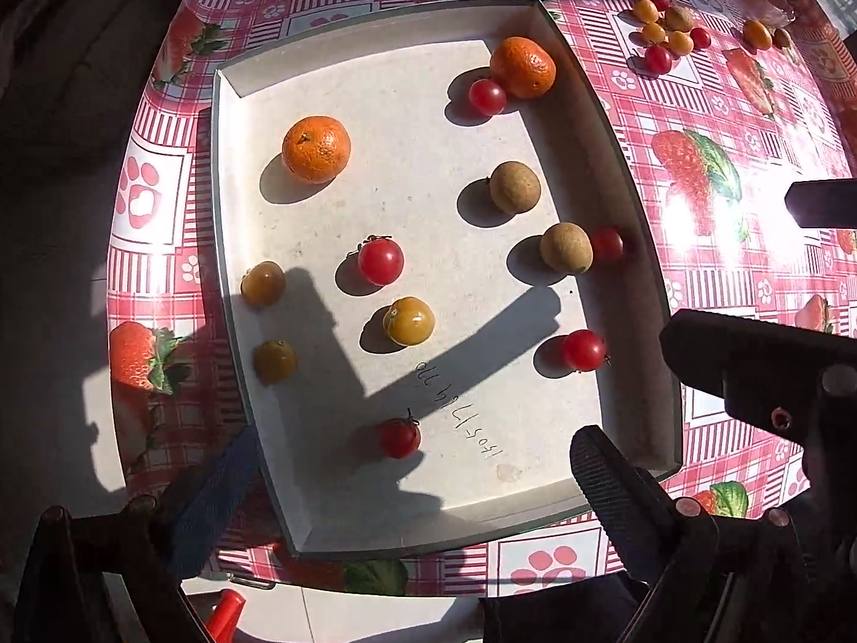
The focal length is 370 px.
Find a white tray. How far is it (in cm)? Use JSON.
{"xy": [384, 72], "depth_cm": 19.9}
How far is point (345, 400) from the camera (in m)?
0.19
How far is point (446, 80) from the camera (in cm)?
19.6
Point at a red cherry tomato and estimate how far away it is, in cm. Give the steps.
Location: (380, 256)
Endpoints: (380, 237), (380, 285)
Size in pixels = 285 - 237 = 48 px
Physical size: about 2.3 cm
Distance = focal length * physical size / size in pixels = 370 * 2.3 / 48 = 17.7 cm
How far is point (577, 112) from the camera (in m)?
0.18
